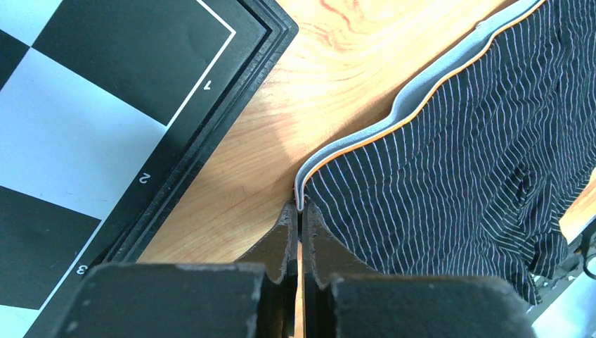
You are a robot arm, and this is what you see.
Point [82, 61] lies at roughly 0.077 metres from the camera.
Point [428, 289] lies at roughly 0.033 metres from the camera.
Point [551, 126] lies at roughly 0.234 metres from the camera.
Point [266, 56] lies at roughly 0.098 metres from the camera.
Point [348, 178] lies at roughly 0.159 metres from the camera.
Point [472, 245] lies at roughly 0.246 metres from the camera.
